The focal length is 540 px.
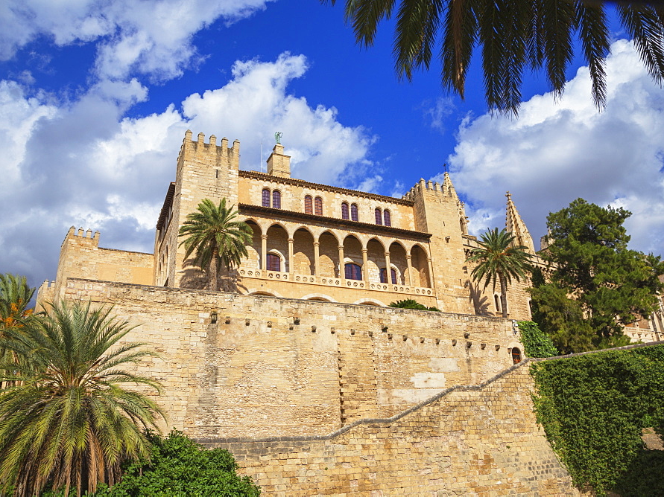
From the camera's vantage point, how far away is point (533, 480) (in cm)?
2046

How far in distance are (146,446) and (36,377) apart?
11.3ft

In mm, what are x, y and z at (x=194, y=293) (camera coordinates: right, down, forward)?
(-5544, 1825, 21863)

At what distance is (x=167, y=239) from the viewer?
34.4 m

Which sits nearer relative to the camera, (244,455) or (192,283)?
(244,455)

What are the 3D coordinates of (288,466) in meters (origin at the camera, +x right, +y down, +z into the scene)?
(-1.33, 6.69, 16.58)

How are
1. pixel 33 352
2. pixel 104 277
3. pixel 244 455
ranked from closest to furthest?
pixel 33 352, pixel 244 455, pixel 104 277

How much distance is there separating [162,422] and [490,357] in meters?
16.2

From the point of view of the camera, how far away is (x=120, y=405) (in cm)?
1460

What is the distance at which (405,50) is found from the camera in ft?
40.7

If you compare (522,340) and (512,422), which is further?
(522,340)

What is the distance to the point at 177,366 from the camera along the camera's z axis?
20.3 metres

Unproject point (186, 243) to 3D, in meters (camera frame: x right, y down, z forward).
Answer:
(-7.75, -0.26, 28.85)

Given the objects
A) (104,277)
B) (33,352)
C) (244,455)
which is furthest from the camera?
(104,277)

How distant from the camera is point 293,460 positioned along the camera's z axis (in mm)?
16722

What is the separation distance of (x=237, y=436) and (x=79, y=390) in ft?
25.3

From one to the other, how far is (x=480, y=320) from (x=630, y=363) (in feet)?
26.6

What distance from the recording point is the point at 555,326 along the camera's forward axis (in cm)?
3411

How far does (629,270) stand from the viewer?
3506 centimetres

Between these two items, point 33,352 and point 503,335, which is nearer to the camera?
point 33,352

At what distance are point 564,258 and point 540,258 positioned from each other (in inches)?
369

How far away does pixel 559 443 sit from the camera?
21.9 meters

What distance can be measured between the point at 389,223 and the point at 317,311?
56.6ft
